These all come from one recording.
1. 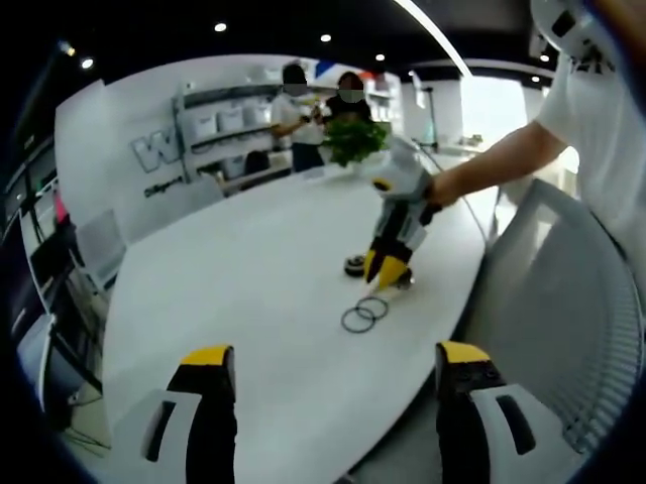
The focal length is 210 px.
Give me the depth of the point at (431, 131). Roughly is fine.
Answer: 187 cm
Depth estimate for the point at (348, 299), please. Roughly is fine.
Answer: 31 cm
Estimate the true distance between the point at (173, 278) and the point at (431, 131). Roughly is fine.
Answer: 245 cm
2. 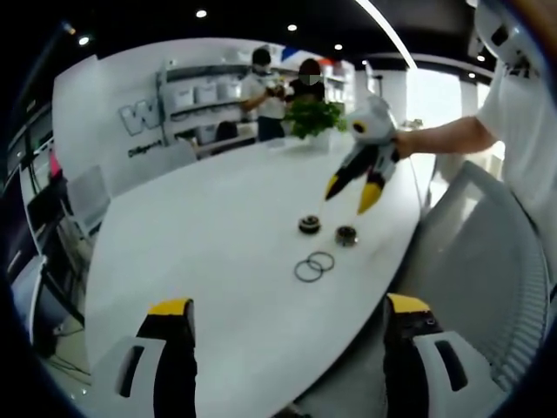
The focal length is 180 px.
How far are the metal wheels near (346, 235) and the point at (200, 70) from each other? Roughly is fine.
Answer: 256 cm
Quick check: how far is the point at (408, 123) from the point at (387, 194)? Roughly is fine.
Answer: 421 cm
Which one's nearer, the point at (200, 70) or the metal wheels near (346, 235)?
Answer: The metal wheels near (346, 235)
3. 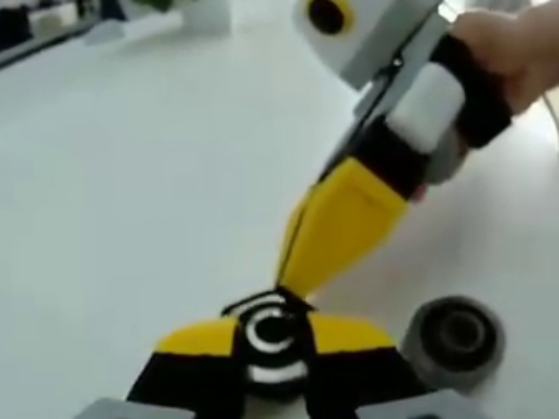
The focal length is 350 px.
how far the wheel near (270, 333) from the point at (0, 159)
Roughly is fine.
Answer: 34 cm
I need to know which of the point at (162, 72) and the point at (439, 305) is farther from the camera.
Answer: The point at (162, 72)
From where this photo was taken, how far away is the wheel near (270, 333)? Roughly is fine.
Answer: 12 cm
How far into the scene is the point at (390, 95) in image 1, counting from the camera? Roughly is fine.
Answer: 368 cm
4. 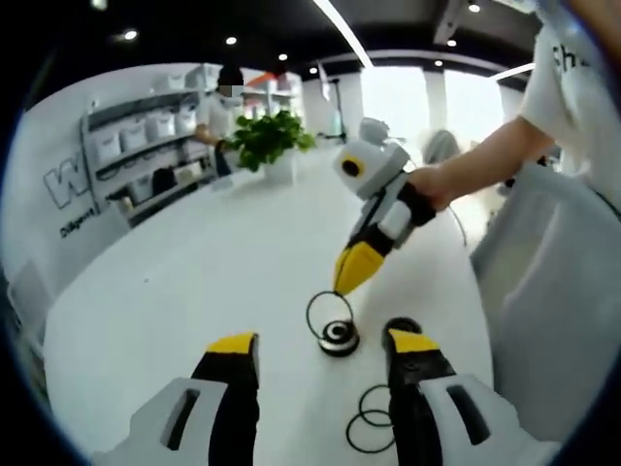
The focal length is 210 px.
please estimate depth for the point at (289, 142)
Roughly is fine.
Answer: 72 cm
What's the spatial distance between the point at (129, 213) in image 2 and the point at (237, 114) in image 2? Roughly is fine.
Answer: 266 cm
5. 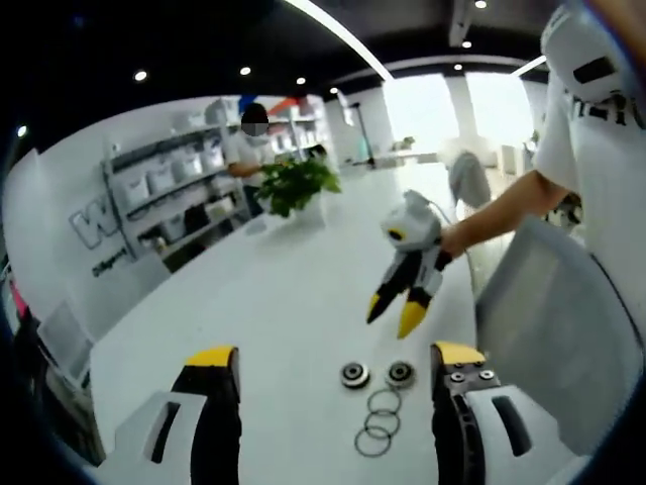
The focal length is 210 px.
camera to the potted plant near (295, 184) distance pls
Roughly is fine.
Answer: 81 cm
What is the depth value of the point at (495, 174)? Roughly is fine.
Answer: 356 cm
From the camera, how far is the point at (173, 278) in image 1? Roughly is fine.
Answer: 42 cm
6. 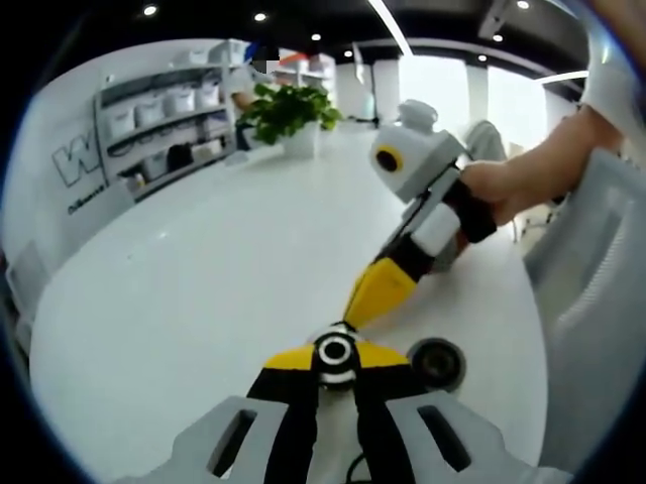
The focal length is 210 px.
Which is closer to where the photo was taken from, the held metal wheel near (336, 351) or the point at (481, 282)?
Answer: The held metal wheel near (336, 351)
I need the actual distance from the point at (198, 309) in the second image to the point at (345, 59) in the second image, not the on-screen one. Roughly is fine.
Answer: 553 cm
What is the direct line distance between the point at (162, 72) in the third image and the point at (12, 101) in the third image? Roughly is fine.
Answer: 28 cm
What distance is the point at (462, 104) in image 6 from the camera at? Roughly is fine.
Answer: 341 cm
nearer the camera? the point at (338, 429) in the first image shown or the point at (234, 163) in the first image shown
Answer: The point at (338, 429) in the first image shown
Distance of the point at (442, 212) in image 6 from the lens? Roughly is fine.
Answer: 12 cm
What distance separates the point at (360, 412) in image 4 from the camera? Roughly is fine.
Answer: 13 cm
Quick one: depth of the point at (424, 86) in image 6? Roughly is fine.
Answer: 362 cm
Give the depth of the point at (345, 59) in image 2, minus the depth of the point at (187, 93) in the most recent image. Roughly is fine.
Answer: 211 cm
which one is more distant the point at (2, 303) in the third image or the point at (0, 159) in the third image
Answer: The point at (0, 159) in the third image
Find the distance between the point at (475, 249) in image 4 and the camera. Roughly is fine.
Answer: 27 cm
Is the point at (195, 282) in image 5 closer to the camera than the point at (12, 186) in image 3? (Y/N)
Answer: N
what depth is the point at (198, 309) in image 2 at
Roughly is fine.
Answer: 22 cm
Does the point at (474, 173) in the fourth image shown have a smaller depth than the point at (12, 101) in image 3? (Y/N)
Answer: Y
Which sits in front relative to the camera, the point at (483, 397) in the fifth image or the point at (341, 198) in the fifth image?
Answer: The point at (483, 397) in the fifth image
